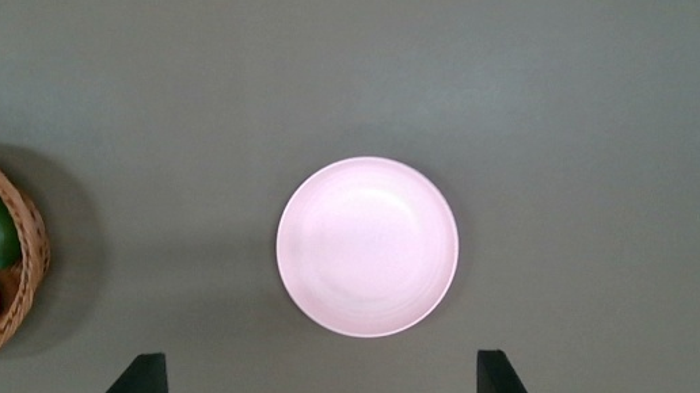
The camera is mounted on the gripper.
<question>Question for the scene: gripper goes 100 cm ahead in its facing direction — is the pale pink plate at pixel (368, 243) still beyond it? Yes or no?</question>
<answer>No</answer>
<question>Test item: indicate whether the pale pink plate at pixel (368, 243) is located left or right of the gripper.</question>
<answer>Right</answer>
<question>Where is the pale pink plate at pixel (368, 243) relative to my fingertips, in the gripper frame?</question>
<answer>Right 2.7 cm, down 7.0 cm, forward 41.7 cm</answer>
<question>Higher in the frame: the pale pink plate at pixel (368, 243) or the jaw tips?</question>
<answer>The pale pink plate at pixel (368, 243)</answer>
